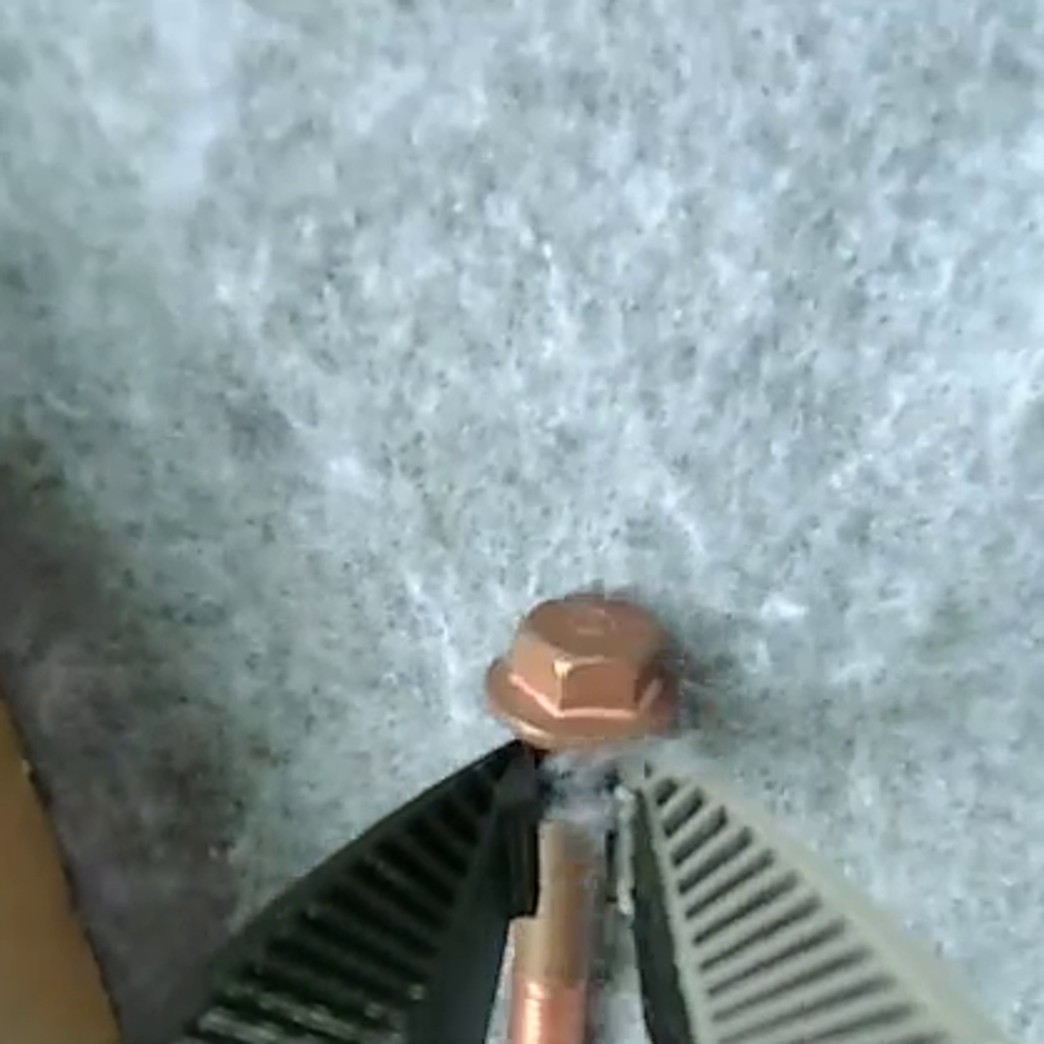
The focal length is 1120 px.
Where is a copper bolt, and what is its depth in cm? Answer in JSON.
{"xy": [580, 680], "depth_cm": 11.1}
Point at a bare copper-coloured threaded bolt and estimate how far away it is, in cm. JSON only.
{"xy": [550, 937], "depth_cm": 12.8}
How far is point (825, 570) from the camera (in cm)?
11.9
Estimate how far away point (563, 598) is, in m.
0.123
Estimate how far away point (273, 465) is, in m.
0.121
